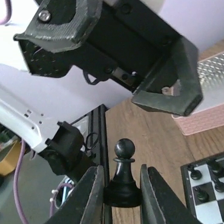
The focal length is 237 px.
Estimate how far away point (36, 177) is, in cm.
70.0
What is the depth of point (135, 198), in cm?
8.9
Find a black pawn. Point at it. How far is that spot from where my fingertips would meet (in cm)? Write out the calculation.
Where the fingertips would meet: pixel (122, 180), depth ≈ 9.5 cm
Black pawn: pixel (124, 175), depth ≈ 8.9 cm
Forward = object depth - fingertip depth = 8.9 - 9.5 = -0.6 cm
Right of the fingertips ≈ 0.1 cm
Down from the fingertips ≈ -0.4 cm
Total distance = √(forward² + right² + down²) = √((-0.6)² + 0.1² + (-0.4)²) = 0.7 cm
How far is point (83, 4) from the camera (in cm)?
11.5
